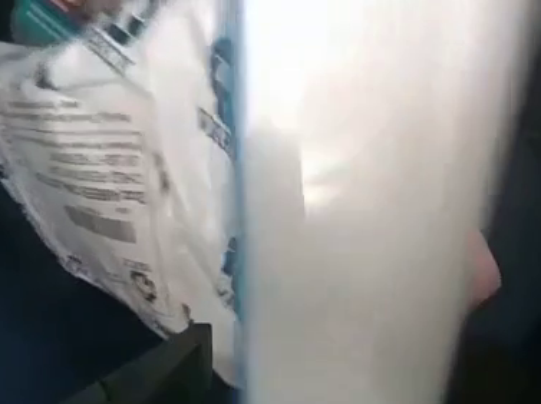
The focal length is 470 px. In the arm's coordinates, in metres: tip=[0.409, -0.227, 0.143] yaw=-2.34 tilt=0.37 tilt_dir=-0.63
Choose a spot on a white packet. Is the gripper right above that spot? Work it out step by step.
White packet: pixel (104, 133)
Spot straight below the gripper: (328, 339)
Offset right in the image ≈ -0.066 m
Offset up in the image ≈ 0.056 m
Image right, in the arm's axes = (cos(yaw), sin(yaw)) = (cos(-2.34), sin(-2.34)) = (-0.696, -0.718)
Image up, in the arm's axes = (-sin(yaw), cos(yaw)) = (0.718, -0.696)
Move = offset right * image right + offset up * image up = -0.066 * (-0.696, -0.718) + 0.056 * (0.718, -0.696) = (0.086, 0.008) m
Target = tip + move = (0.409, -0.227) + (0.086, 0.008) = (0.495, -0.219) m
Distance to move = sqrt(0.086^2 + 0.008^2) = 0.086 m
Lined up (within 0.02 m)? 0.086 >= 0.02, so no
